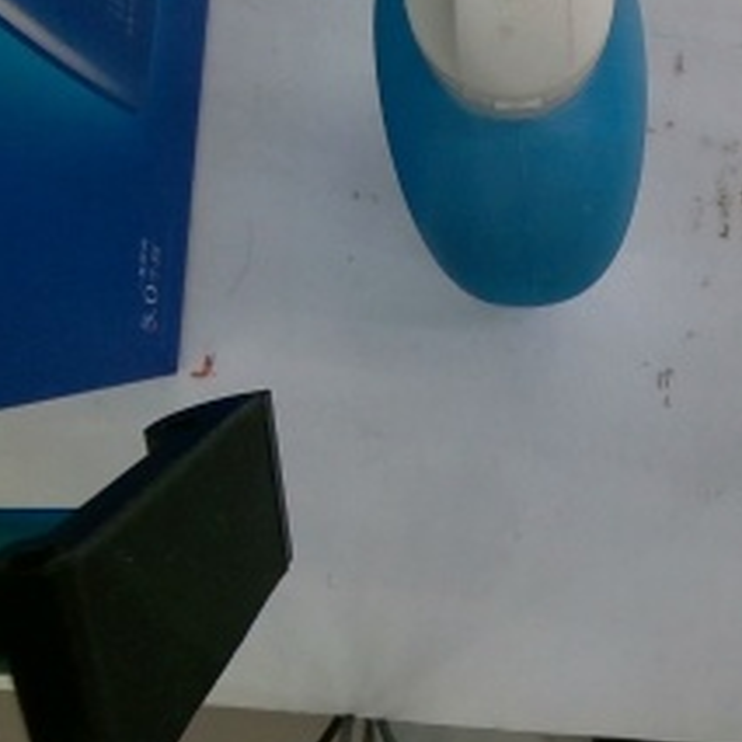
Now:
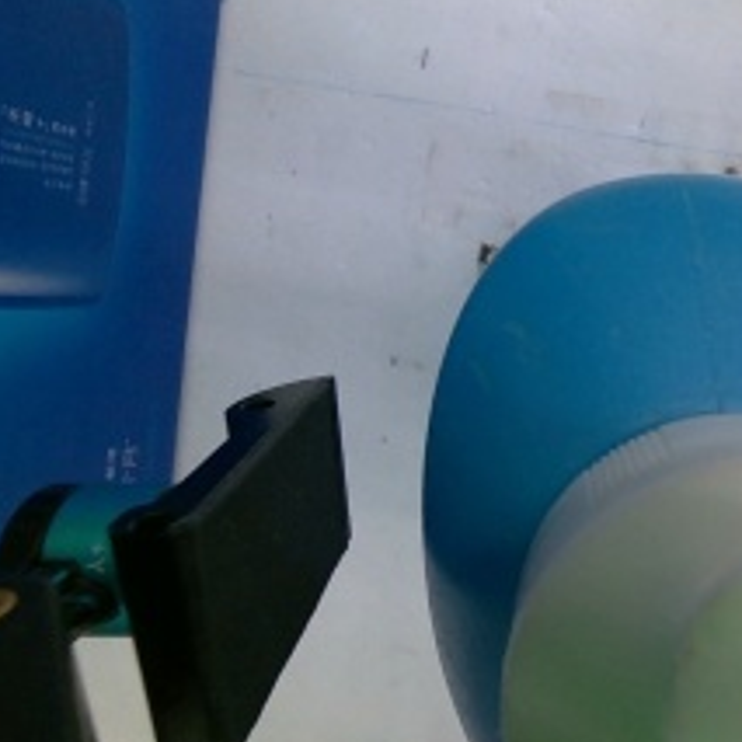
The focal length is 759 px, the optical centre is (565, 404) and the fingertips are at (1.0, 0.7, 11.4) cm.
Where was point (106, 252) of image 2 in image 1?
[144, 78]
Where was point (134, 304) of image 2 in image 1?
[161, 124]
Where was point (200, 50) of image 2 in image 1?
out of view
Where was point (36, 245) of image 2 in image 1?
[103, 51]
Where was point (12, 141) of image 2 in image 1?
out of view
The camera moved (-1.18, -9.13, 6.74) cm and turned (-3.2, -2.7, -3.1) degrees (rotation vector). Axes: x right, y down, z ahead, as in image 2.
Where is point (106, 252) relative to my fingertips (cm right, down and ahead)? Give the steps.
Same point in image 1: (144, 78)
Lens distortion: small
Without the rotation = (144, 78) rotated by (3.2, 2.7, 3.1) degrees = (198, 14)
Parallax in y = 14 - 252 = -238 px
Pixels from centre = 14 - 404 = -390 px
Depth = (focal length * move down - pixels from centre * move ahead) / parallax = (759 * (-9.13) - (-390) * 6.74) / (-238) = (-6929.67 - (-2628.6)) / (-238) = -4301.07 / (-238) = 18.1 cm
Right of the camera: about -11.1 cm
Down from the camera: about -3.7 cm
From the fingertips = (right, down, depth) - fingertips = (-11.1, -3.7, 18.1) - (1.0, 0.7, 11.4) = (-12.1, -4.4, 6.7) cm
Between the fingers? no
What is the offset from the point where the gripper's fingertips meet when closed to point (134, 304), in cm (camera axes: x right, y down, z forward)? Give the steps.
Same point in image 1: (161, 124)
Lens distortion: small
Without the rotation = (161, 124) rotated by (3.2, 2.7, 3.1) degrees = (214, 61)
Parallax in y = 61 - 304 = -243 px
Pixels from centre = 61 - 404 = -343 px
Depth = (focal length * move down - pixels from centre * move ahead) / parallax = (759 * (-9.13) - (-343) * 6.74) / (-243) = (-6929.67 - (-2311.82)) / (-243) = -4617.85 / (-243) = 19.0 cm
Right of the camera = (x - centre x) * depth / focal length = (134 - 565) * 19.0 / 759 = -10.8 cm
Down from the camera = (y - centre y) * depth / focal length = (304 - 404) * 19.0 / 759 = -2.5 cm
From the fingertips = (right, down, depth) - fingertips = (-10.8, -2.5, 19.0) - (1.0, 0.7, 11.4) = (-11.8, -3.2, 7.6) cm
Between the fingers? no
